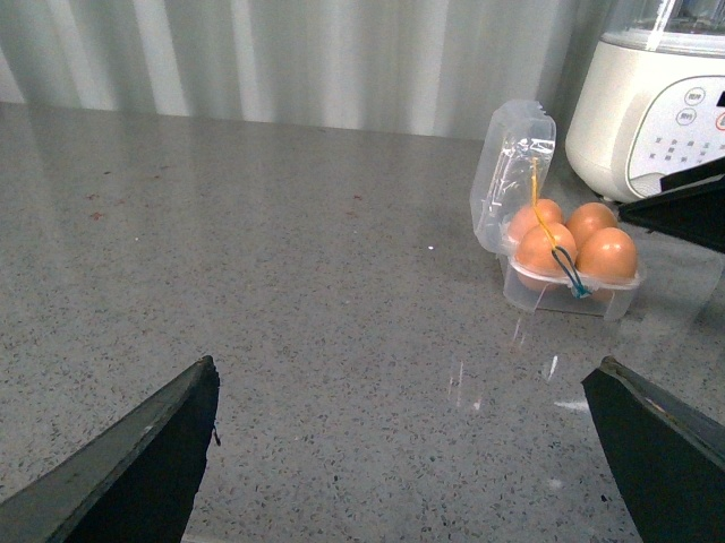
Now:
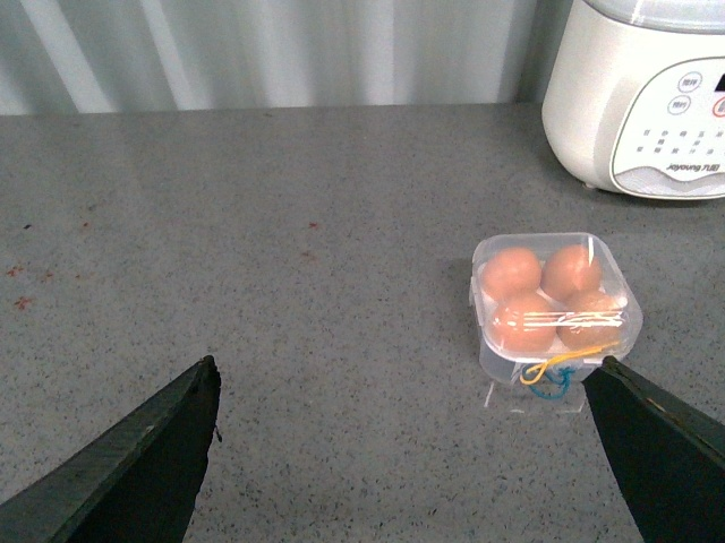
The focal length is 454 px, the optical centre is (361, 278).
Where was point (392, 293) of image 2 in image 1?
[425, 244]
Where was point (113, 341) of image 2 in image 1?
[174, 246]
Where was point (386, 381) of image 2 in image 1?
[417, 296]
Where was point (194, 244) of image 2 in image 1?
[251, 198]
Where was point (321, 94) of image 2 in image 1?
[369, 120]
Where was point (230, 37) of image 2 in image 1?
[300, 62]
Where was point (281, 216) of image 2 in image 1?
[329, 189]
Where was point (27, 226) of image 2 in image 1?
[107, 173]
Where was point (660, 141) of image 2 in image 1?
[671, 150]
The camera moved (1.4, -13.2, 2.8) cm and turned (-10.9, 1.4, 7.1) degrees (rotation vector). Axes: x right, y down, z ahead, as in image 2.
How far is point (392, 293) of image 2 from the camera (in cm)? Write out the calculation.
Match in image 1: (425, 244)
Lens distortion: small
Corrected for the turn = (425, 244) rotated by (10.9, -1.4, -7.1) degrees = (405, 148)
Shift in y = 148 - 293 = -145 px
Pixels from centre = 148 - 278 = -130 px
Depth = (focal length * move down - pixels from centre * move ahead) / shift = (454 * (-13.2) - (-130) * 2.8) / (-145) = (-5992.8 - (-364)) / (-145) = -5628.8 / (-145) = 38.8 cm
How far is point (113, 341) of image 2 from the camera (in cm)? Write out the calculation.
Match in image 1: (174, 246)
Lens distortion: small
Corrected for the turn = (174, 246) rotated by (10.9, -1.4, -7.1) degrees = (147, 182)
Shift in y = 182 - 341 = -159 px
Pixels from centre = 182 - 278 = -96 px
Depth = (focal length * move down - pixels from centre * move ahead) / shift = (454 * (-13.2) - (-96) * 2.8) / (-159) = (-5992.8 - (-268.8)) / (-159) = -5724 / (-159) = 36.0 cm
